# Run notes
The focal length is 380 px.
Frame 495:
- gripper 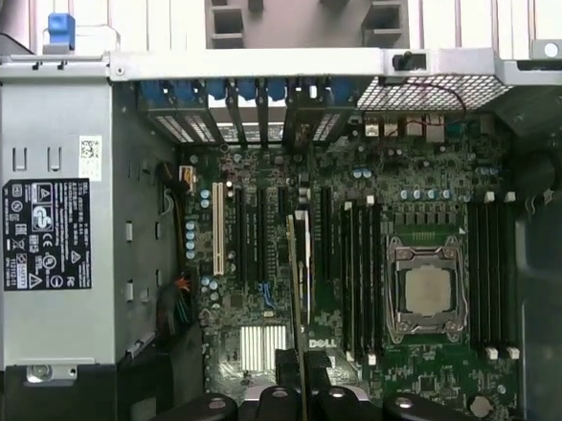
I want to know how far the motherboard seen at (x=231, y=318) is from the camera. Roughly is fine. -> approximately 360 mm
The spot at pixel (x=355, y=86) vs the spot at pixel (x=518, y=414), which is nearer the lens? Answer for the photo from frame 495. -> the spot at pixel (x=355, y=86)
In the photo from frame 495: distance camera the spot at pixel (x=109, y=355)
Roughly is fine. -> approximately 214 mm
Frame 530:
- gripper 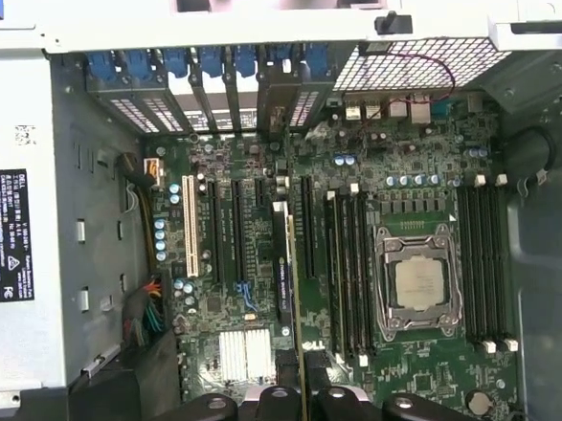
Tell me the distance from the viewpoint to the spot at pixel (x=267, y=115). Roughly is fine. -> approximately 288 mm
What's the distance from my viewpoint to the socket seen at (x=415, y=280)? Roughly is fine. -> approximately 336 mm
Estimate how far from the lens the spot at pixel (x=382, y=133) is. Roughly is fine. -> approximately 342 mm
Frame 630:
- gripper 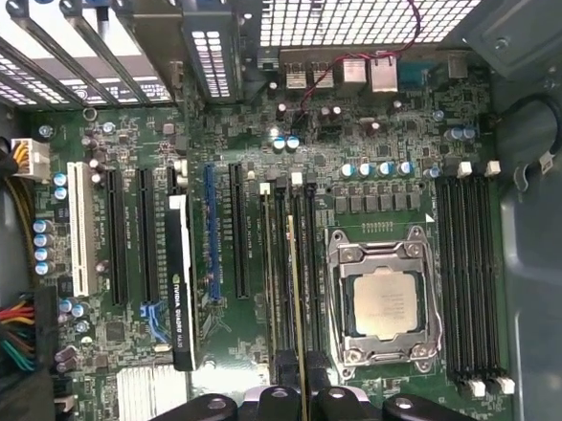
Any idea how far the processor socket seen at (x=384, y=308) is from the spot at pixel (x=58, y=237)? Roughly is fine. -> approximately 223 mm
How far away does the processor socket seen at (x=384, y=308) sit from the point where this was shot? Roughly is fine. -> approximately 255 mm
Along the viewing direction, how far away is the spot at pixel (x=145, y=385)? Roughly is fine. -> approximately 241 mm
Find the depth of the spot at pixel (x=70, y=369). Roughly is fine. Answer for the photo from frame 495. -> approximately 213 mm
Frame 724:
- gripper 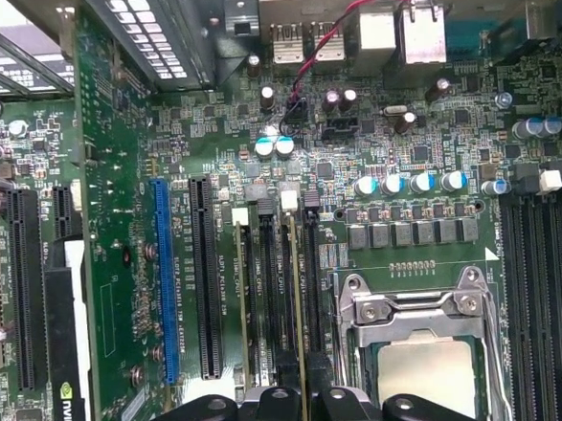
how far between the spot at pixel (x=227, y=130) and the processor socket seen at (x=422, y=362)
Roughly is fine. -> approximately 139 mm
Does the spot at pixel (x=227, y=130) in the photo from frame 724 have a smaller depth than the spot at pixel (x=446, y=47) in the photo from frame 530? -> yes
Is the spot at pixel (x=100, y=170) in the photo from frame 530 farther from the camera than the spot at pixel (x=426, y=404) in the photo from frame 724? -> yes
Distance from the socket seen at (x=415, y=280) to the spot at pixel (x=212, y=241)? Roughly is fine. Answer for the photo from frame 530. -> approximately 183 mm
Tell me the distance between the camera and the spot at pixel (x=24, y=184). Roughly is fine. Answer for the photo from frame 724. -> approximately 175 mm
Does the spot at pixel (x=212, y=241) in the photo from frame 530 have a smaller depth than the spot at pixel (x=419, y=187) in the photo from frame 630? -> no
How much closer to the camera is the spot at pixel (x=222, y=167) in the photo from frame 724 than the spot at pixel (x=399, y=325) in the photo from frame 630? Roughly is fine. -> 77 mm
